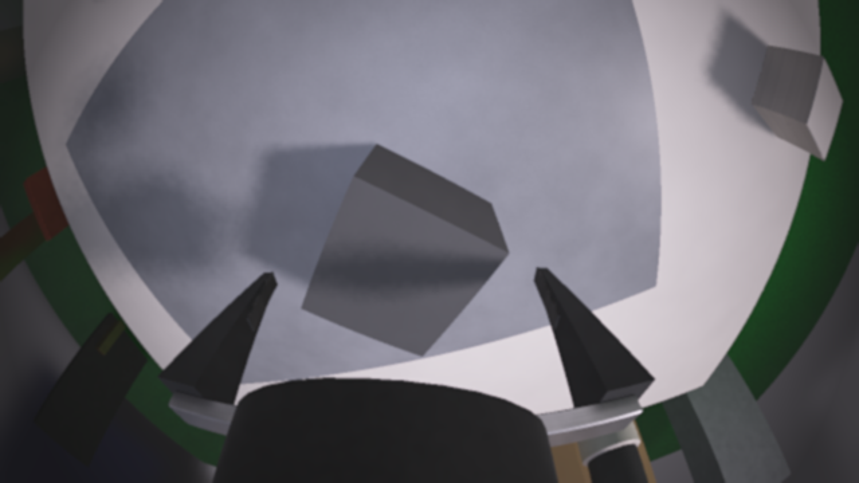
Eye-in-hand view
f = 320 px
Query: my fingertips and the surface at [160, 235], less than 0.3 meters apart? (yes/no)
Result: yes
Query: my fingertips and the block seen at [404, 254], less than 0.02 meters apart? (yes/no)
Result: yes
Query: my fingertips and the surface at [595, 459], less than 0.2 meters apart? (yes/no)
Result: no
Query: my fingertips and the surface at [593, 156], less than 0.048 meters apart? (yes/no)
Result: no
